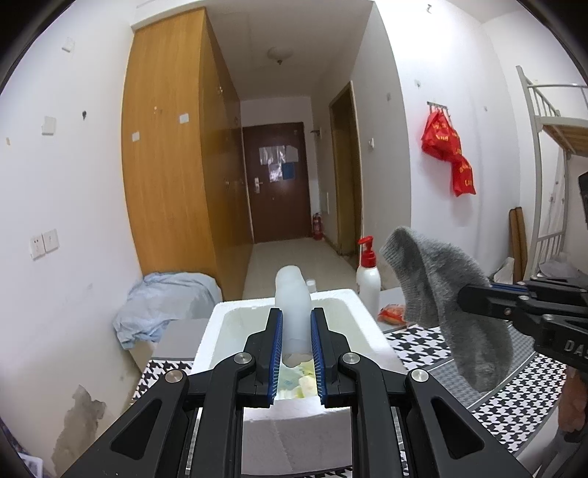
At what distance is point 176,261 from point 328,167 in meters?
2.427

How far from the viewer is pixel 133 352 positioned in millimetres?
933

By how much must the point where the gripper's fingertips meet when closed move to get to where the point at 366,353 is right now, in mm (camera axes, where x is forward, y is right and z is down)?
(53, 64, 54)

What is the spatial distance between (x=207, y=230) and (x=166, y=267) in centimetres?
41.0

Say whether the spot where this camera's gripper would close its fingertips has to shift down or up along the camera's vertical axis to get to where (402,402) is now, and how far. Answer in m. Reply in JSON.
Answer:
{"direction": "down", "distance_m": 0.018}

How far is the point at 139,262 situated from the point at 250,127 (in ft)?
9.954

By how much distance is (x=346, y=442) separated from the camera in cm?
13.8

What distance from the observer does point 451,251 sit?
4.80 inches

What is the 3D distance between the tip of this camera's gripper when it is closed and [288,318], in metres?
0.010

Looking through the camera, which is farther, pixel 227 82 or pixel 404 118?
pixel 227 82

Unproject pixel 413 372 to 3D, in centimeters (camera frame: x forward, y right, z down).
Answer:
(6.7, 4.3, 4.3)

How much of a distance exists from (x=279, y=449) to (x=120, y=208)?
5.037 feet

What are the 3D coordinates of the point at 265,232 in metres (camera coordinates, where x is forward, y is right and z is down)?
(3.943, -0.526, -0.404)

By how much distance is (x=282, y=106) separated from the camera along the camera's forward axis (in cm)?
329.6

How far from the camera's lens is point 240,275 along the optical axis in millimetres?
2234

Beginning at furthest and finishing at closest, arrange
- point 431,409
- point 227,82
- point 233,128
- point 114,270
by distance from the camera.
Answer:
point 233,128 → point 227,82 → point 114,270 → point 431,409

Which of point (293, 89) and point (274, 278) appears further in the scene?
point (293, 89)

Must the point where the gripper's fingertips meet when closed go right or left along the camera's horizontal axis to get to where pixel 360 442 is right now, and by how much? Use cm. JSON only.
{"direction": "right", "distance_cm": 1.8}

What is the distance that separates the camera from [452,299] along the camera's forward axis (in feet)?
0.398

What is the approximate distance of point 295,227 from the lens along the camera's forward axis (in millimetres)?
3989

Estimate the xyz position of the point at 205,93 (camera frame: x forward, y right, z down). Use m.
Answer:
(1.153, -0.614, -1.095)

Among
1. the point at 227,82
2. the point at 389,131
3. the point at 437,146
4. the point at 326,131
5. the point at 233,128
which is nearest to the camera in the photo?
the point at 437,146

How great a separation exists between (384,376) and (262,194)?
3.874 metres

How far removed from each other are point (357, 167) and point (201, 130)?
155.0 cm

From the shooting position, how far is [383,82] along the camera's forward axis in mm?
1208

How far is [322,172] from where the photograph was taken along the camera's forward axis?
3.358 metres

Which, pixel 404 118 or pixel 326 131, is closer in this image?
pixel 404 118
